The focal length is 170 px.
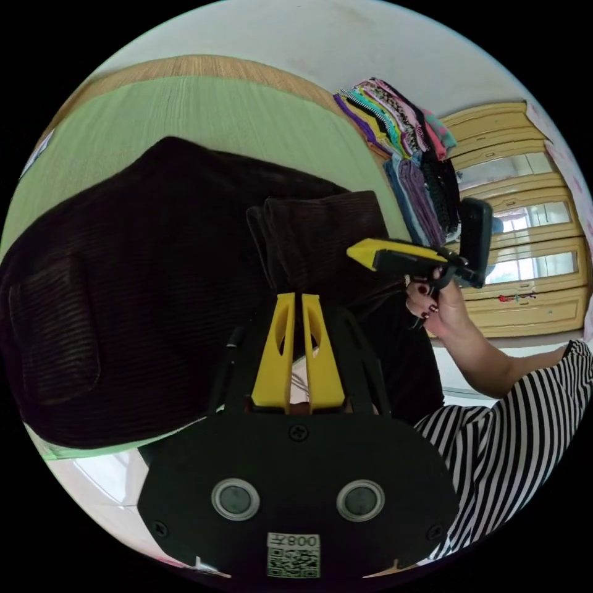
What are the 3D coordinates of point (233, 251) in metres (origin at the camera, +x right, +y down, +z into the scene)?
(-0.081, -0.065, 0.200)

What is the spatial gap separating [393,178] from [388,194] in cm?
11.0

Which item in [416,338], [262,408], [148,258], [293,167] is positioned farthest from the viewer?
[416,338]

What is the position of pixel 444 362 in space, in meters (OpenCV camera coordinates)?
(1.587, 0.642, 1.420)

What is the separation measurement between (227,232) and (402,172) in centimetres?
78.1

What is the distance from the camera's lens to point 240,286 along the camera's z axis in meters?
0.201

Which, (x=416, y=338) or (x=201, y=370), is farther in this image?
(x=416, y=338)

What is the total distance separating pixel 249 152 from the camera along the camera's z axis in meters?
0.238

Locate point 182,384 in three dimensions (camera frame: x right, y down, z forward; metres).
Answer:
(-0.121, 0.084, 0.143)

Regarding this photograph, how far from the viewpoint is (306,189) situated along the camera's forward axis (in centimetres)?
26.3

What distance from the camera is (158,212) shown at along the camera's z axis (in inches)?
5.68

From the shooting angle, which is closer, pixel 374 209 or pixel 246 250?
pixel 246 250

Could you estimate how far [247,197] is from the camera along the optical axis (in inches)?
8.24

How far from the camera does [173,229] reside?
158mm

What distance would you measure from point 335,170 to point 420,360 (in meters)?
0.555

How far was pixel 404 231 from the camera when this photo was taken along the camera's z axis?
0.612 m

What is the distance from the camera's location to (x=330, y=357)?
7.9 cm

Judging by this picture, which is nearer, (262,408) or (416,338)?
(262,408)

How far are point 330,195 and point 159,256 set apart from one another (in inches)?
11.75

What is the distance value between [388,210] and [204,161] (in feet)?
2.017

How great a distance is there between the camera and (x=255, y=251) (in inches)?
8.52

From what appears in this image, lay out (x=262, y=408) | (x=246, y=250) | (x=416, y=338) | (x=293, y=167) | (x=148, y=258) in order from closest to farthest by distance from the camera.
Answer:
(x=262, y=408)
(x=148, y=258)
(x=246, y=250)
(x=293, y=167)
(x=416, y=338)

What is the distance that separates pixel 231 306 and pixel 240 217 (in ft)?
0.384
